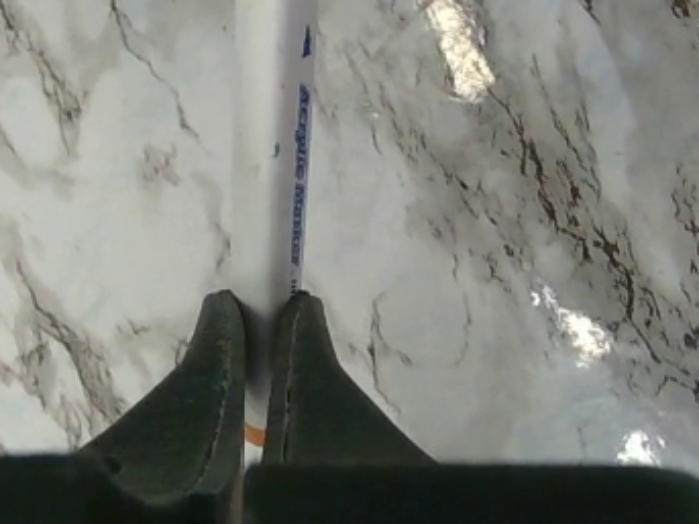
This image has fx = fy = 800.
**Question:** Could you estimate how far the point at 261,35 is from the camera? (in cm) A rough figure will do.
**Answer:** Around 11 cm.

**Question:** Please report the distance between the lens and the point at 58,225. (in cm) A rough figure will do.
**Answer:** Maybe 27 cm.

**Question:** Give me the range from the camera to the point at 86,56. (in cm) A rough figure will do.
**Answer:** The point at 86,56 sits about 25 cm away.

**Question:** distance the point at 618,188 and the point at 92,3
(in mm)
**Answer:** It's about 167 mm.

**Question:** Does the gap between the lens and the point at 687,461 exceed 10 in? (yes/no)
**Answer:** No.

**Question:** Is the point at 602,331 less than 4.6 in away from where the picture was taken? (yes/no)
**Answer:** No.

